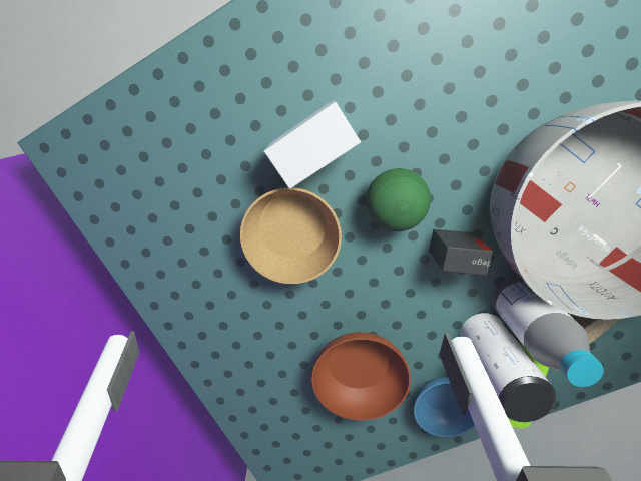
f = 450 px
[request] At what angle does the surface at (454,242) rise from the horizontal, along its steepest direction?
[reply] 90 deg
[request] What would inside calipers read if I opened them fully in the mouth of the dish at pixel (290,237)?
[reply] 11 cm
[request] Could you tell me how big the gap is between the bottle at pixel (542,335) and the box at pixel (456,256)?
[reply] 5 cm
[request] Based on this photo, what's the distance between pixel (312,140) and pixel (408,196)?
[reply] 11 cm
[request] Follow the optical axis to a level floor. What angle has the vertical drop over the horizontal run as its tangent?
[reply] 71 deg
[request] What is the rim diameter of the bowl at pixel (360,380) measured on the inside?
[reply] 11 cm
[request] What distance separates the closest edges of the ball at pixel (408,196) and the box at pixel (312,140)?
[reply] 4 cm
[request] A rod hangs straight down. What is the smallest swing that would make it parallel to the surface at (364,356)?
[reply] 90 deg
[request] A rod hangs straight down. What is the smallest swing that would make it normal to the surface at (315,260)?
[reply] 69 deg
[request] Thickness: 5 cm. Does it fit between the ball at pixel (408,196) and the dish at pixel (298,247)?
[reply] no
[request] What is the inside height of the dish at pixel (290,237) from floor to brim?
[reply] 4 cm
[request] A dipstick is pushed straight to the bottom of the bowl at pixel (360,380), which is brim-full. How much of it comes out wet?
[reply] 4 cm
